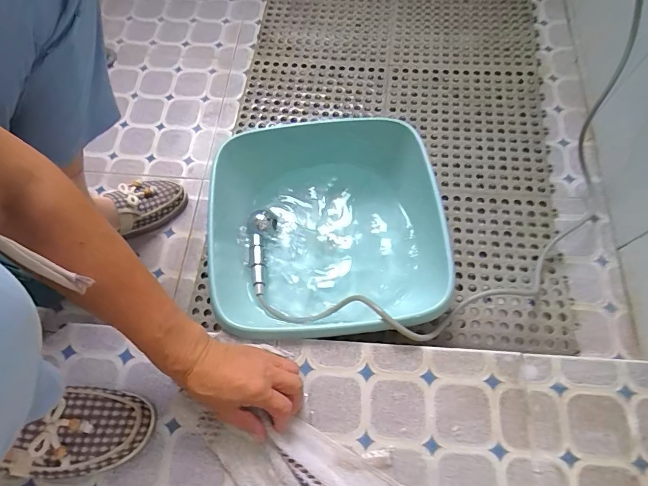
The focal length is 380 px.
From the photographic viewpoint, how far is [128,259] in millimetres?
352

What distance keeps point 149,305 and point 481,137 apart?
64.7cm

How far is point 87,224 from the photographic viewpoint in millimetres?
323

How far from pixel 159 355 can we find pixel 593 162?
80.7 cm

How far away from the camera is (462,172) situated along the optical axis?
0.707 m

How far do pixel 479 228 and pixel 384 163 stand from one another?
0.197 metres

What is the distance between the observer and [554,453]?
432 millimetres

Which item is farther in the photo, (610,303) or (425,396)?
(610,303)

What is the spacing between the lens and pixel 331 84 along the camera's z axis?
0.810 metres

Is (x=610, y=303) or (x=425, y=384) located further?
(x=610, y=303)

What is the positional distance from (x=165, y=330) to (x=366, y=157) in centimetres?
41.2

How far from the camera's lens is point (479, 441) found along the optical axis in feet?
1.428

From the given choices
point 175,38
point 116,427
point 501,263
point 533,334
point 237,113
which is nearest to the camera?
point 116,427

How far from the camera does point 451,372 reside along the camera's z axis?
0.464m

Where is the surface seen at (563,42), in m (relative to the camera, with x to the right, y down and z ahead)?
(0.495, -0.412, 0.837)

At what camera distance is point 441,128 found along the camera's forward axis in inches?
29.39

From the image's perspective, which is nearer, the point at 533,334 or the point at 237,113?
the point at 533,334

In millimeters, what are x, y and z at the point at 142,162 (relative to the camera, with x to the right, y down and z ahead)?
(-349, -152, 738)

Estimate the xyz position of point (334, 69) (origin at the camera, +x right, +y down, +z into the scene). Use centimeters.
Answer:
(2.0, -35.9, 82.3)

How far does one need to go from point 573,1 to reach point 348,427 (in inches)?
37.81

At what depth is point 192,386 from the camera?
377mm

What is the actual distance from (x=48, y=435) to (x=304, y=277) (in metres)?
0.356

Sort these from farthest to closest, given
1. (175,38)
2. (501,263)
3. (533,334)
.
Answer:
(175,38), (501,263), (533,334)
